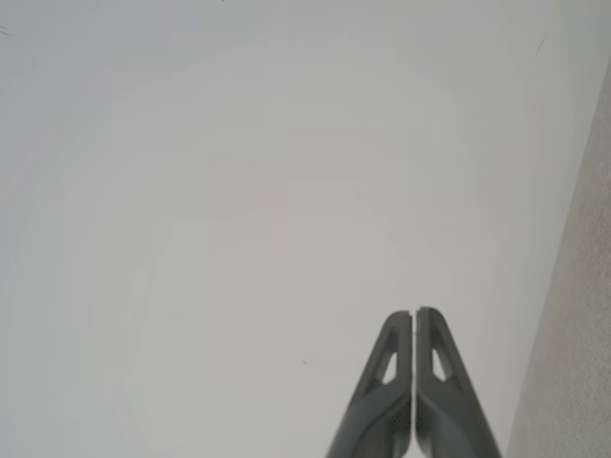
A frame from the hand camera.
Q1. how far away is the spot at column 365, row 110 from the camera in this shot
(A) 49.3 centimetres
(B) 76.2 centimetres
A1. A

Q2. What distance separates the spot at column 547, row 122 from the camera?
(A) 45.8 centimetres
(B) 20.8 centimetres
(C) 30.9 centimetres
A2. A

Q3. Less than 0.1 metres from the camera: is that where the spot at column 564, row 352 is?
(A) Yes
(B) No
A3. B

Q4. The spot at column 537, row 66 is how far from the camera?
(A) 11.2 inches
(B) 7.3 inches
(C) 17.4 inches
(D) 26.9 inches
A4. C

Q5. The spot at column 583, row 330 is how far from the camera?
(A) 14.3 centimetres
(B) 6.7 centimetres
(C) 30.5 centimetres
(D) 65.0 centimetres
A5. C

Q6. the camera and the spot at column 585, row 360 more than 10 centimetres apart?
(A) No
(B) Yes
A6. B

